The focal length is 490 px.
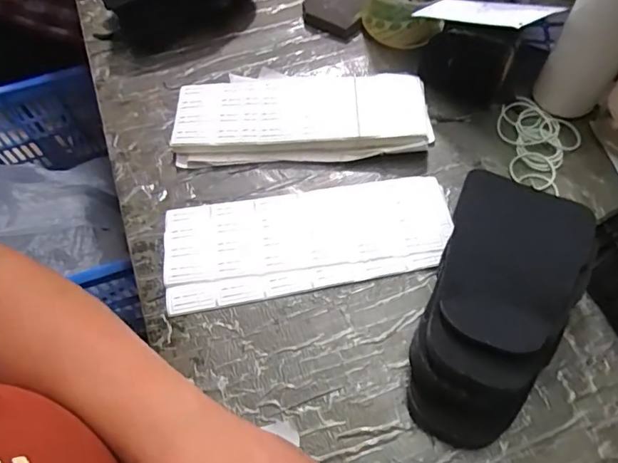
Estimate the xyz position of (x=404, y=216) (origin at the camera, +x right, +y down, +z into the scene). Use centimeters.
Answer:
(9.0, -1.4, 46.1)

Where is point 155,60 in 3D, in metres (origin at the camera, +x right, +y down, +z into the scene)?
(-0.179, -0.199, 0.569)

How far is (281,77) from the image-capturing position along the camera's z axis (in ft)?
1.785

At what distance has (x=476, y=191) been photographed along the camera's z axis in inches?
15.50

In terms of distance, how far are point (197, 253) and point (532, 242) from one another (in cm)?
28.1

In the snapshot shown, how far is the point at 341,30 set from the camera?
579mm

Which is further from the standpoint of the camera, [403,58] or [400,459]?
[403,58]

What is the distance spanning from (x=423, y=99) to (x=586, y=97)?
0.158 meters

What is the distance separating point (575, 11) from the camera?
1.429 feet

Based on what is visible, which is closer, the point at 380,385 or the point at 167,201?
the point at 380,385

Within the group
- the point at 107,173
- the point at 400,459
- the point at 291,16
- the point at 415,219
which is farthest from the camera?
the point at 107,173

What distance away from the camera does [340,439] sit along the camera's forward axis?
37.4 cm

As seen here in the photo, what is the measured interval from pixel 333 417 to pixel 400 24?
0.408m

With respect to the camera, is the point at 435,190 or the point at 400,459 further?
the point at 435,190

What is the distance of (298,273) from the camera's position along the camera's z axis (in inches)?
17.22

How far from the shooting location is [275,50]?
57.6 cm

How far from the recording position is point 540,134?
497 mm

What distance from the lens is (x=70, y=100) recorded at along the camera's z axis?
32.96 inches

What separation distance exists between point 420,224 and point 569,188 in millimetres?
150

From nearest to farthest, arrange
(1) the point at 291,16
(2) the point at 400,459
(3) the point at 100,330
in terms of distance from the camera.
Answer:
1. (3) the point at 100,330
2. (2) the point at 400,459
3. (1) the point at 291,16

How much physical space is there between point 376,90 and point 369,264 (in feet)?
0.619

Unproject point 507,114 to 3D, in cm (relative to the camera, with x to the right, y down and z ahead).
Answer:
(20.7, -12.2, 51.3)

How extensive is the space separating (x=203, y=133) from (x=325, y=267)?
18.9cm
